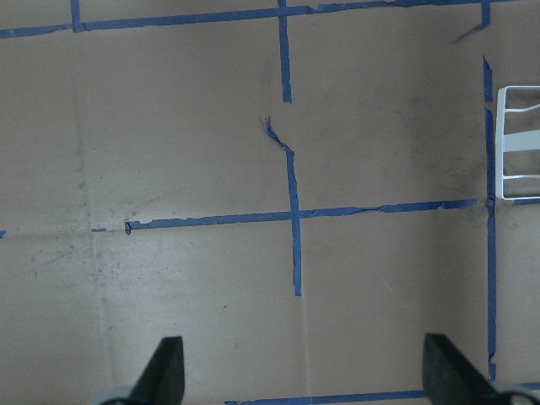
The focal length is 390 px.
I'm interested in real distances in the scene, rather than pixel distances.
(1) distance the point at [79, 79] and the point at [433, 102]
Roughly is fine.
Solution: They're about 42 centimetres apart.
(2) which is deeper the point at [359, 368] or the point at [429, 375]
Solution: The point at [359, 368], I'd say.
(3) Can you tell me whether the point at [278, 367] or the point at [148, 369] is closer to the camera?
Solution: The point at [148, 369] is in front.
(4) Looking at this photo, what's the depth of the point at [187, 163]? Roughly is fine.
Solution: About 47 centimetres from the camera.
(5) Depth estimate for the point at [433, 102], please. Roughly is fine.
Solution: Roughly 46 centimetres.
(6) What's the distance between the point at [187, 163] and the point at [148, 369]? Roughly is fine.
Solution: It's about 37 centimetres.
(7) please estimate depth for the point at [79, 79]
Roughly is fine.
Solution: It's 46 centimetres away.
